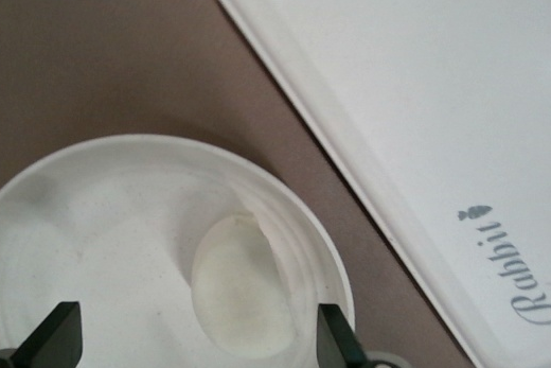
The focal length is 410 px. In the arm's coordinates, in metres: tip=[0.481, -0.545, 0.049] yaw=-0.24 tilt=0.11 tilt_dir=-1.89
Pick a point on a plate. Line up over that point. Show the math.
Plate: at (10, 222)
Going straight down, the gripper lands at: (202, 303)
Offset right in the image ≈ -0.094 m
Offset up in the image ≈ 0.032 m
Image right, in the arm's axes = (cos(yaw), sin(yaw)) = (cos(-0.24), sin(-0.24)) = (0.971, -0.238)
Image up, in the arm's axes = (-sin(yaw), cos(yaw)) = (0.238, 0.971)
Move = offset right * image right + offset up * image up = -0.094 * (0.971, -0.238) + 0.032 * (0.238, 0.971) = (-0.084, 0.053) m
New position = tip + move = (0.481, -0.545) + (-0.084, 0.053) = (0.397, -0.492) m
Distance to move = sqrt((-0.084)^2 + 0.053^2) = 0.099 m
Lined up before the move (within 0.02 m)? 0.099 >= 0.02, so no
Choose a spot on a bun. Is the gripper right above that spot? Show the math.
Bun: at (243, 285)
Going straight down, the gripper lands at: (202, 303)
Offset right in the image ≈ 0.018 m
Offset up in the image ≈ 0.009 m
Image right, in the arm's axes = (cos(yaw), sin(yaw)) = (cos(-0.24), sin(-0.24)) = (0.971, -0.238)
Image up, in the arm's axes = (-sin(yaw), cos(yaw)) = (0.238, 0.971)
Move = offset right * image right + offset up * image up = 0.018 * (0.971, -0.238) + 0.009 * (0.238, 0.971) = (0.020, 0.004) m
New position = tip + move = (0.481, -0.545) + (0.020, 0.004) = (0.501, -0.541) m
Distance to move = sqrt(0.020^2 + 0.004^2) = 0.02040 m
Lined up (within 0.02 m)? 0.02040 >= 0.02, so no
